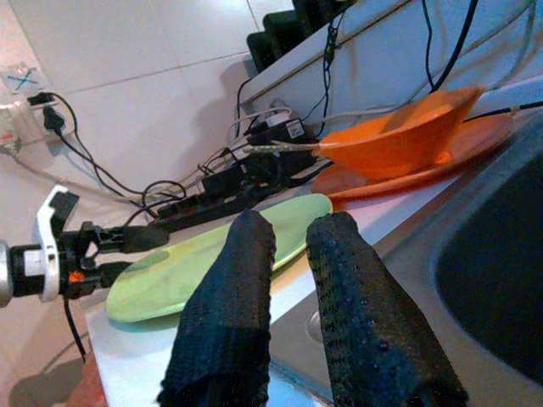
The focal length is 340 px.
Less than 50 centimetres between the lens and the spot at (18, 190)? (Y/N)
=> N
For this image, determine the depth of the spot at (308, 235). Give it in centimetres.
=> Close to 9.9 centimetres.
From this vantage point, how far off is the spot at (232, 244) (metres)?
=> I'd say 0.085 metres.
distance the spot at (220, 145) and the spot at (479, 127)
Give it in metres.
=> Around 0.664 metres, point to point.
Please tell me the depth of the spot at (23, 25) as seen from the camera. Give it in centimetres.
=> Roughly 70.2 centimetres.
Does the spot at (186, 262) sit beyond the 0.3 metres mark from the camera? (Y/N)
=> Y
